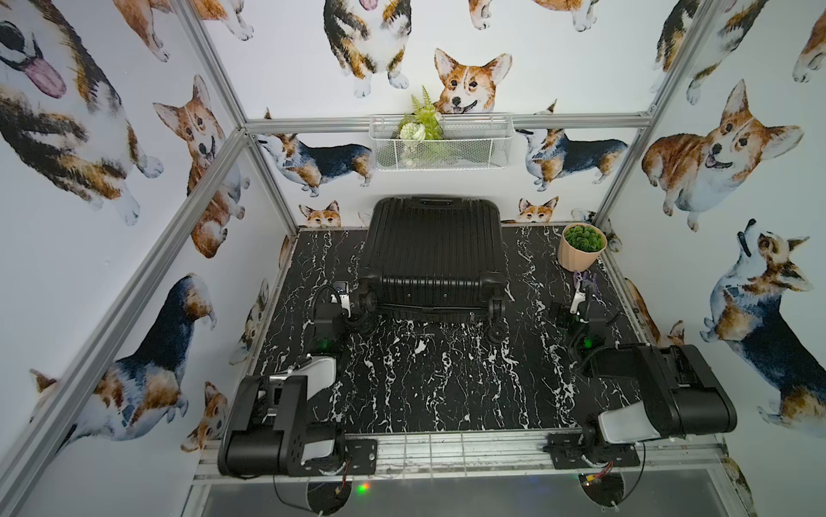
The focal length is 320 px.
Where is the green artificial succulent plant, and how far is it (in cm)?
(584, 238), 104.7 cm
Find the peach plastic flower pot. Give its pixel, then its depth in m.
(573, 260), 1.039 m
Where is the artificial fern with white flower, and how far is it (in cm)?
(413, 132), 84.4 cm
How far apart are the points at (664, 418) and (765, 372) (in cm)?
40.8
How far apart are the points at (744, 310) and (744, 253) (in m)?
0.126
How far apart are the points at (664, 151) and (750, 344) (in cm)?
54.8
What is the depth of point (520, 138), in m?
1.015
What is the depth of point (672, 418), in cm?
44.0
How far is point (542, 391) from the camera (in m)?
0.853
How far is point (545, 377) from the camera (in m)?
0.874
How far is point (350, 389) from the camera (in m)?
0.858
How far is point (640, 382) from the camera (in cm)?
50.5
